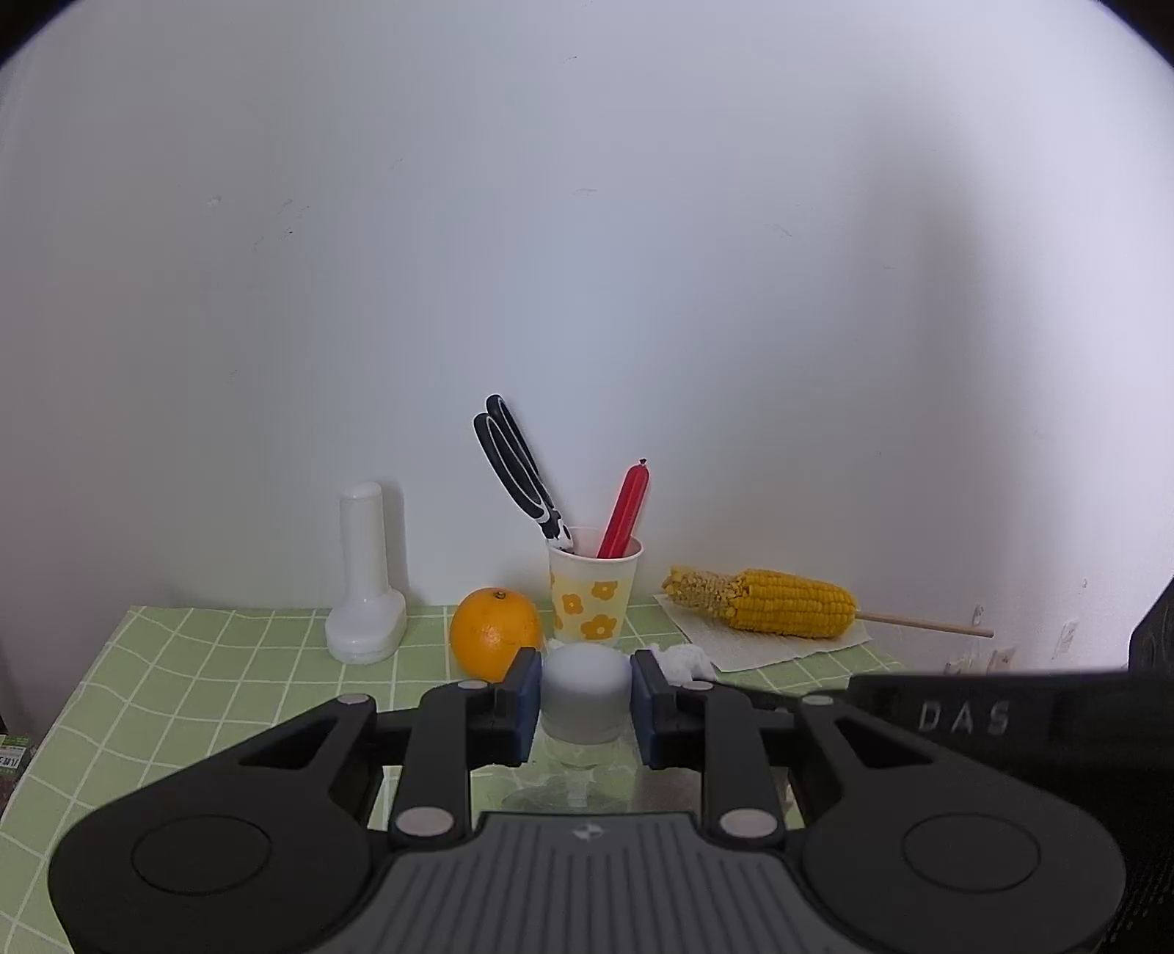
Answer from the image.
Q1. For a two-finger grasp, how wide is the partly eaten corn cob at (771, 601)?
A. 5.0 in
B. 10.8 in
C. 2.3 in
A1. C

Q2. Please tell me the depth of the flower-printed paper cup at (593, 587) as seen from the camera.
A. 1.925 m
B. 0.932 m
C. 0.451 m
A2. C

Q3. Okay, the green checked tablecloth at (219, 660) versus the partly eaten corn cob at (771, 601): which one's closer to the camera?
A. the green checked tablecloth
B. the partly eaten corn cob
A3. A

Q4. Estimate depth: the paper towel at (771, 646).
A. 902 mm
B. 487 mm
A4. B

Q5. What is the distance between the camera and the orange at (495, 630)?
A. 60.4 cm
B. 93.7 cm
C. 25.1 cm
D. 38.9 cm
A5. D

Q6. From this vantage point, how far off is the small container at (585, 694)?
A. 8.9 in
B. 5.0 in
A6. B

